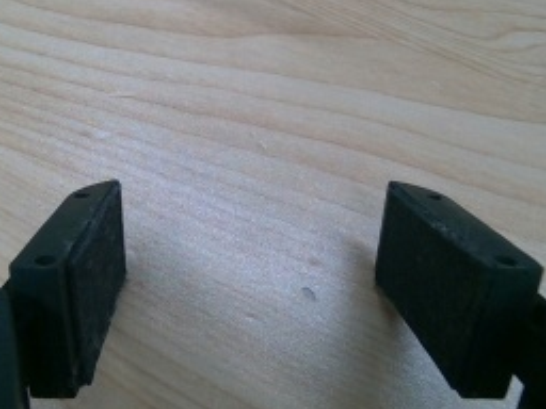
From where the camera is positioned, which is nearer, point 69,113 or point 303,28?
point 69,113

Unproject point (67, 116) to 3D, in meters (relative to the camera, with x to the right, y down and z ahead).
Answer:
(-0.059, -0.025, 0.126)

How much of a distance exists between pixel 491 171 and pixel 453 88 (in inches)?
1.17

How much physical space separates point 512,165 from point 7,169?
0.449ft

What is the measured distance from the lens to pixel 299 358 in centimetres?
10.2

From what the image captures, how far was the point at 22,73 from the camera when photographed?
0.132m

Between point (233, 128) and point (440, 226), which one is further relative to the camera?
point (233, 128)

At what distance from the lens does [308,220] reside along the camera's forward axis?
0.119m

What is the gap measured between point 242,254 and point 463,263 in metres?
0.053

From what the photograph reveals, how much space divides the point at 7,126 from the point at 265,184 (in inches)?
2.93

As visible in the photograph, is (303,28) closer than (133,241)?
No

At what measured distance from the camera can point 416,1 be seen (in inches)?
6.46

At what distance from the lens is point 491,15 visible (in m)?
0.164

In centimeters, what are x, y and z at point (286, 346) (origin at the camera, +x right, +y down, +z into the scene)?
(0.3, 3.1, 10.3)

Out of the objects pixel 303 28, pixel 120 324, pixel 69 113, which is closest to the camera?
pixel 120 324

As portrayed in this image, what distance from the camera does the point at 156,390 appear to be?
0.095 m

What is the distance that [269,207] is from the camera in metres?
0.120

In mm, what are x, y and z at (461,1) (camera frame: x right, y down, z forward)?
(64, -70, 166)

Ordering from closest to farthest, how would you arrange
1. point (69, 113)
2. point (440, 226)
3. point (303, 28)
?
point (440, 226) < point (69, 113) < point (303, 28)

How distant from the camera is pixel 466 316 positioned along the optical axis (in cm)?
7.3

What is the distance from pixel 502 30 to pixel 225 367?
0.458ft

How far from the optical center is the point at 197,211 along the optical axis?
0.382 ft

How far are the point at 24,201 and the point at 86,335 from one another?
0.061 meters
